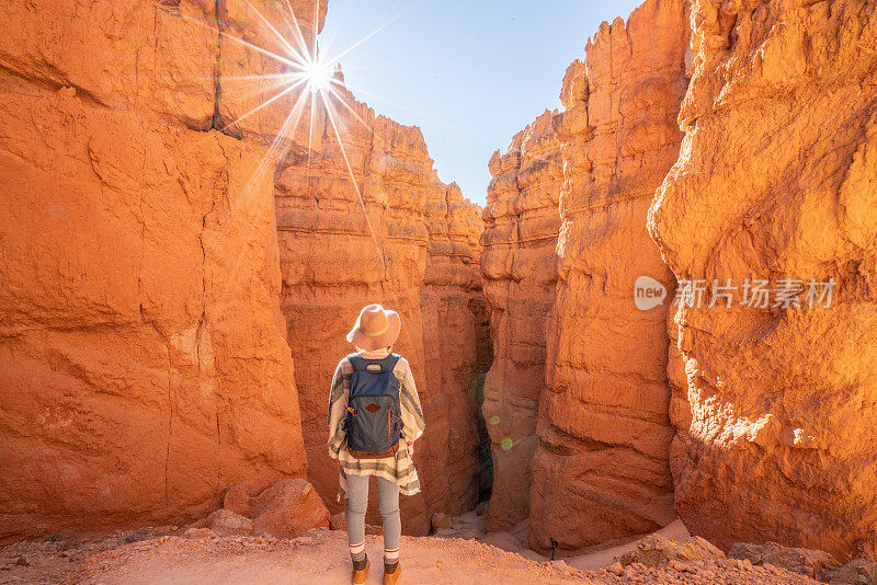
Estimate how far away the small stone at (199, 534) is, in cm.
336.8
